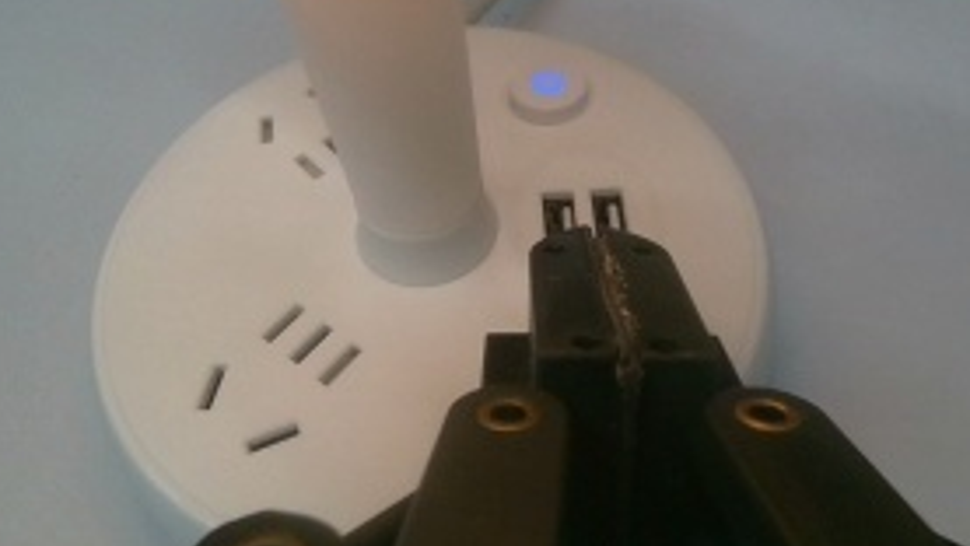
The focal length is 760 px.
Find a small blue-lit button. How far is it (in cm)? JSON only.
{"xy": [548, 92], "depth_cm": 14.9}
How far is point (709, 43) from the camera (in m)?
0.21
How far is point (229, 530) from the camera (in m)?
0.06
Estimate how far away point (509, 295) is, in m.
0.12
